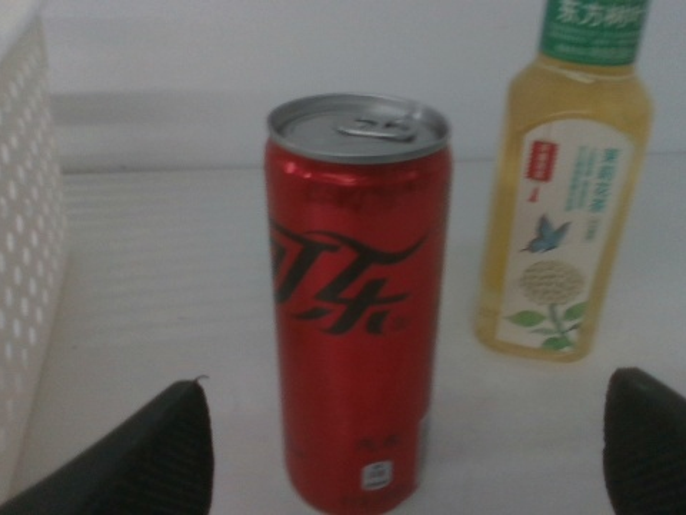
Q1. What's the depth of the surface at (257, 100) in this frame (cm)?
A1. About 48.4 cm

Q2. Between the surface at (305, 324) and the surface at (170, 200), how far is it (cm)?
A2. About 27.9 cm

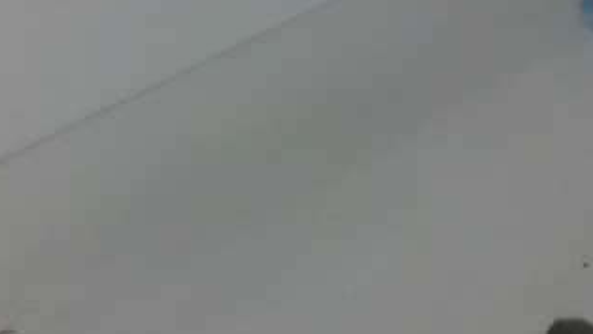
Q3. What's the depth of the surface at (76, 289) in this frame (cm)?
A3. About 54.9 cm

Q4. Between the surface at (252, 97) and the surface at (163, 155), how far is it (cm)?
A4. About 8.8 cm

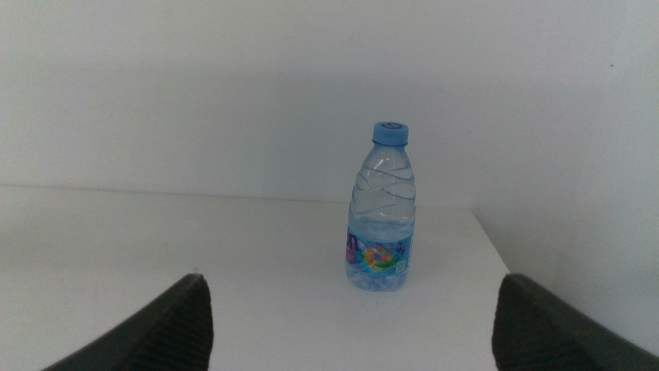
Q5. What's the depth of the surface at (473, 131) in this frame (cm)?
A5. About 62.7 cm

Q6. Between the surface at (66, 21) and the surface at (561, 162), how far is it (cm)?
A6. About 66.2 cm

